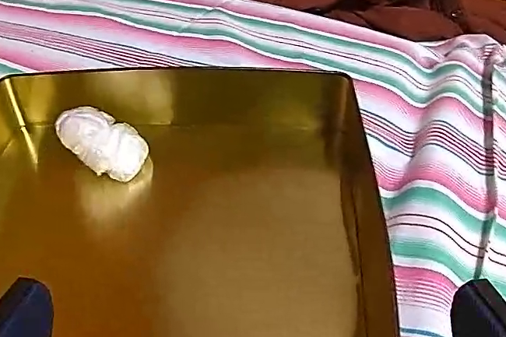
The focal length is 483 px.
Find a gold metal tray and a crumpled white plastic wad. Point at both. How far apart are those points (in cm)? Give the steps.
Gold metal tray: pixel (174, 296), depth ≈ 24.6 cm
Crumpled white plastic wad: pixel (103, 141), depth ≈ 30.0 cm
Offset across the image ≈ 9.8 cm
Depth offset = 30.0 − 24.6 = 5.4 cm
Distance = √(offset across the image² + depth offset²) = √(9.8² + 5.4²) = 11.2 cm
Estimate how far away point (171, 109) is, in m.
0.35
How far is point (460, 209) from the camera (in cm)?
28.6
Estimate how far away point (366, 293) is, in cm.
23.8
